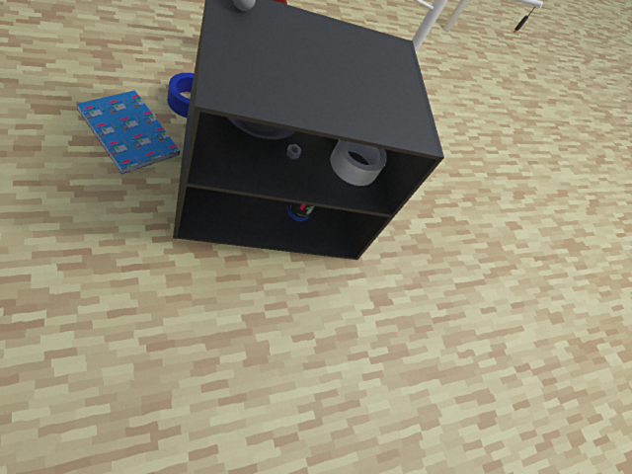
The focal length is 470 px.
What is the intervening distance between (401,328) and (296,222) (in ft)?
1.104

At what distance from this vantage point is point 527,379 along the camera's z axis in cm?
107.9

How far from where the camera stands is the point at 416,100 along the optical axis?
86.2 cm

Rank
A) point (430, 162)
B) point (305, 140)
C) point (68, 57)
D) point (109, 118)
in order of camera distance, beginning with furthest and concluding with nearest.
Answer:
point (68, 57) > point (109, 118) > point (305, 140) > point (430, 162)

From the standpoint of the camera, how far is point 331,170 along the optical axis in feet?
3.118

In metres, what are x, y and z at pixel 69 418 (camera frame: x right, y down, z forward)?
(-0.391, 0.288, 0.739)

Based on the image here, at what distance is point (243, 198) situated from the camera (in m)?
1.066

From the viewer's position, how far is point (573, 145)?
169.6 cm

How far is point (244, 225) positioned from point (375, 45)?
1.509 feet

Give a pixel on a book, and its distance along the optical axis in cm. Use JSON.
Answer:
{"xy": [127, 130], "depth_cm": 104.6}

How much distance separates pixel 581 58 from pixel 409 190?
5.786ft

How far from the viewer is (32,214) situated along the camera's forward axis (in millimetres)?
890

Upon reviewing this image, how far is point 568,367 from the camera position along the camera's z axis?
3.735ft

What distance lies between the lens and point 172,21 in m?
1.315

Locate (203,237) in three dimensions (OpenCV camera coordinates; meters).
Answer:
(-0.236, 0.001, 0.979)

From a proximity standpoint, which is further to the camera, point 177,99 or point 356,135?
point 177,99

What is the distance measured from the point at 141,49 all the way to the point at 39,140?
39.4cm
